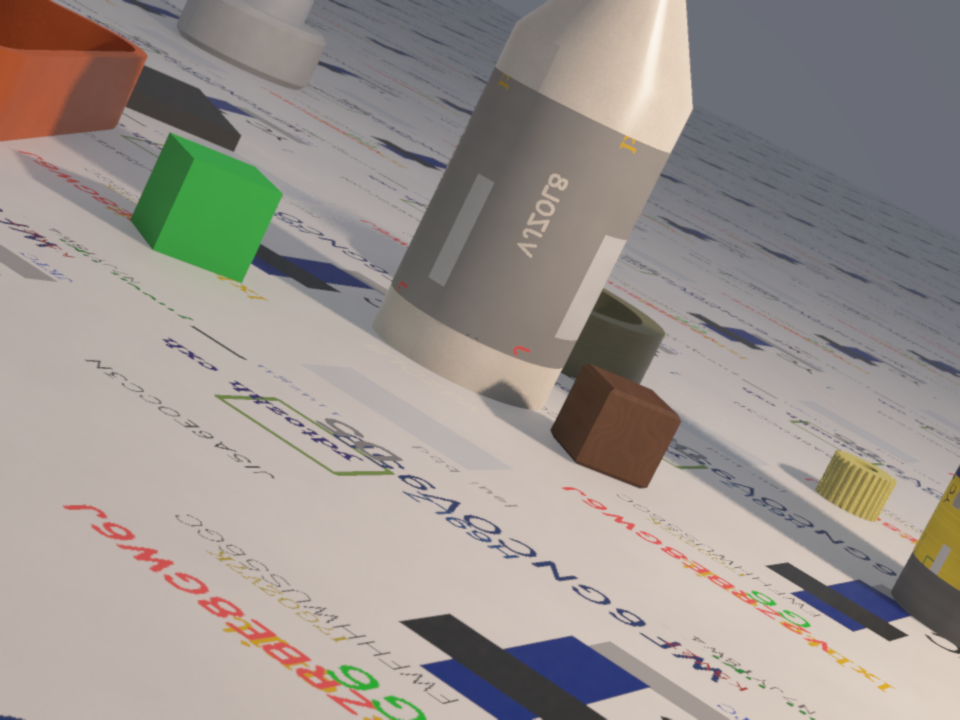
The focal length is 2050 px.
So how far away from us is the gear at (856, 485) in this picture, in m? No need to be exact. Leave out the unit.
0.74
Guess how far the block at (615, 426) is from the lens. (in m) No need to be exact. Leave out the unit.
0.61
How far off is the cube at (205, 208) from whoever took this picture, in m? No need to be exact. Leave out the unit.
0.62
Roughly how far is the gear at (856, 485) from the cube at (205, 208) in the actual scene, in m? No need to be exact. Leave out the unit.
0.27
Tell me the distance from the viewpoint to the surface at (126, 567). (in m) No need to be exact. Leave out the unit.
0.36
